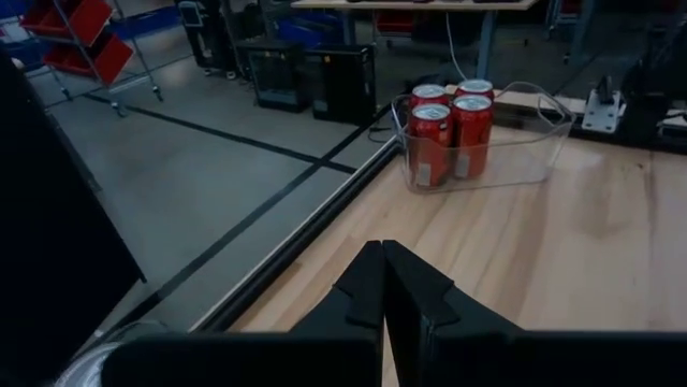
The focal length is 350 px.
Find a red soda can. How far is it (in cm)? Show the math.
Location: (473, 86)
Endpoints: (457, 86), (493, 90)
Apparent size = sqrt((493 - 457)**2 + (90 - 86)**2) = 36 px
Physical size ~ 5.7 cm
Depth = focal length * physical size / apparent size = 350 * 5.7 / 36 = 55.4 cm
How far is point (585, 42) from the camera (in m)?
3.576
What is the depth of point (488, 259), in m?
0.444
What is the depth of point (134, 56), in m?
4.397
